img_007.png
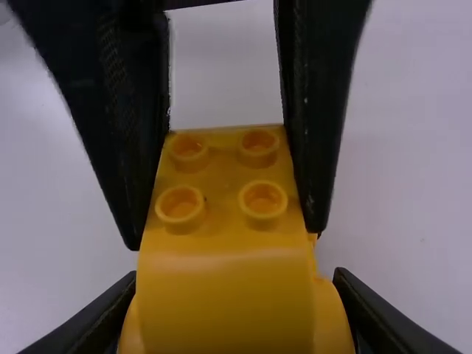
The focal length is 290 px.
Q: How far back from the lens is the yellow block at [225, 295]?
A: 6.0 centimeters
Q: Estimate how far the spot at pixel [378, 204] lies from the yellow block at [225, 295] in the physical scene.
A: 9.3 centimeters
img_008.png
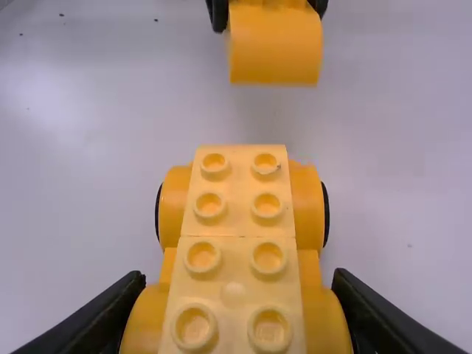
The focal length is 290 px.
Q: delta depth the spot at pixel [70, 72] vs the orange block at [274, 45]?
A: 12.4 centimeters
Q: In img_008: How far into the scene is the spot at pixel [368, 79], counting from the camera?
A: 19.3 centimeters
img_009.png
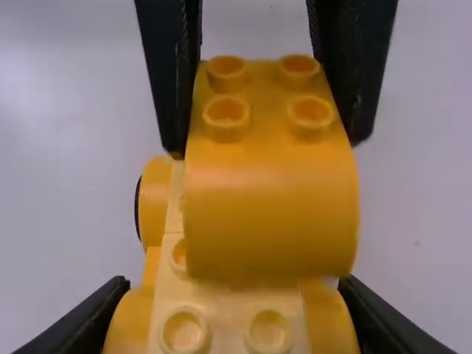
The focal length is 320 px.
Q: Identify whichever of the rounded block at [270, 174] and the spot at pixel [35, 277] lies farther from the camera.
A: the spot at pixel [35, 277]
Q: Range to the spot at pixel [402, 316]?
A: 6.8 centimeters
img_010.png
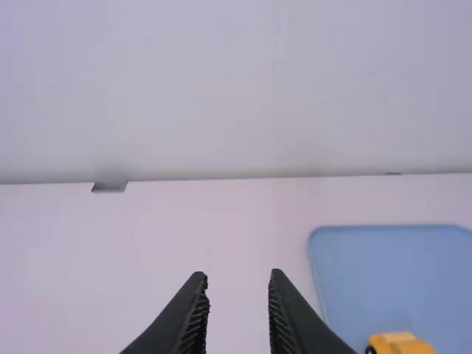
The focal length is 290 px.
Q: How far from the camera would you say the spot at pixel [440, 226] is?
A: 47.0 centimeters
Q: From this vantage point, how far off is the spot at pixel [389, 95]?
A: 49.8 centimeters
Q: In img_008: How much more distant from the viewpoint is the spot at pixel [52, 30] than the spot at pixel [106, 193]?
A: 13.3 centimeters
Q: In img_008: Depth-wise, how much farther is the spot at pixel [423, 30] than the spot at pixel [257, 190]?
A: 14.9 centimeters
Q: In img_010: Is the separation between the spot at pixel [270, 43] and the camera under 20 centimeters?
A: no
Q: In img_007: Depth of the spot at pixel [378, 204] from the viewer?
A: 12.6 centimeters
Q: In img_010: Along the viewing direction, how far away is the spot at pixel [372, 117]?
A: 52.4 centimeters
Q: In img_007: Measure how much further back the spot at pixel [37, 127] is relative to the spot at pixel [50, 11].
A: 13.4 centimeters
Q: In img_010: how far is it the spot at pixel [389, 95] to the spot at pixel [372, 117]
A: 4.5 centimeters
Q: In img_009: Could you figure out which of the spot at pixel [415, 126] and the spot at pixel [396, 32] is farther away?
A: the spot at pixel [396, 32]
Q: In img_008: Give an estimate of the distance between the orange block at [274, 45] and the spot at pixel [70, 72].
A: 19.1 centimeters
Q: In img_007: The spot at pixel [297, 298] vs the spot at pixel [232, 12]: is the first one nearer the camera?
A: yes
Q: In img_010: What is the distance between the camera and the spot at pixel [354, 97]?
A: 49.9 centimeters
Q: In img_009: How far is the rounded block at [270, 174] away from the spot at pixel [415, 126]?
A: 12.7 centimeters
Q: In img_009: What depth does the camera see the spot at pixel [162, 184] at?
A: 8.3 centimeters
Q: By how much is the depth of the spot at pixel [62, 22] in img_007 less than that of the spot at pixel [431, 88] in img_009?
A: 12.5 centimeters
